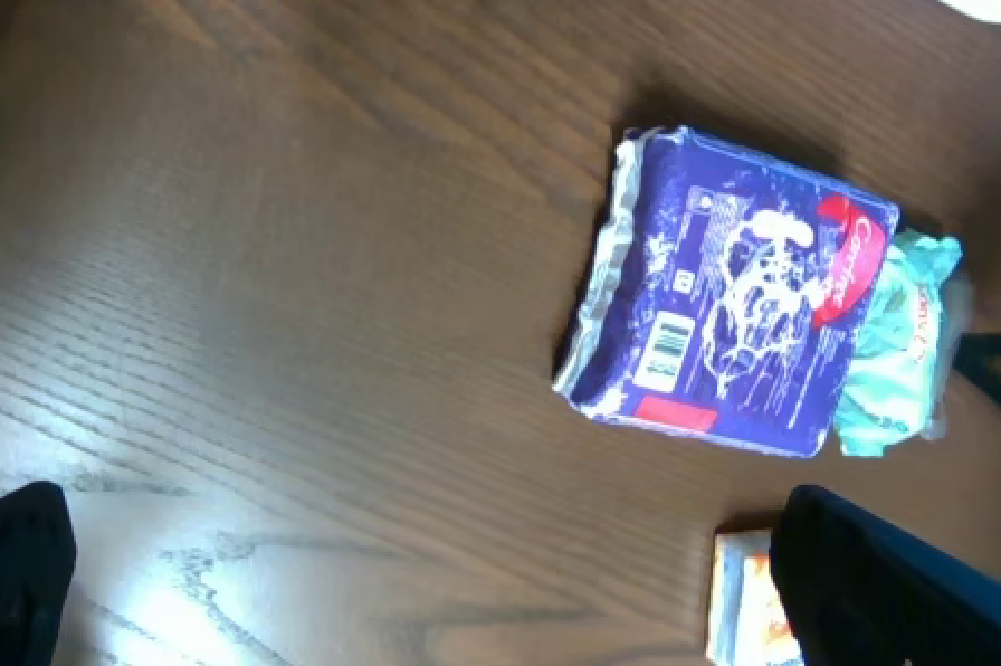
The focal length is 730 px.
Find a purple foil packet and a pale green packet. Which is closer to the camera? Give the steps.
Purple foil packet: pixel (738, 258), depth ≈ 30.1 cm
Pale green packet: pixel (908, 338), depth ≈ 35.0 cm
Comparison: 30.1 < 35.0
Closer: purple foil packet
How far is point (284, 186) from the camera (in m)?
0.316
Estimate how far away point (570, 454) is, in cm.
36.4
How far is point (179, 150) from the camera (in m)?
0.304
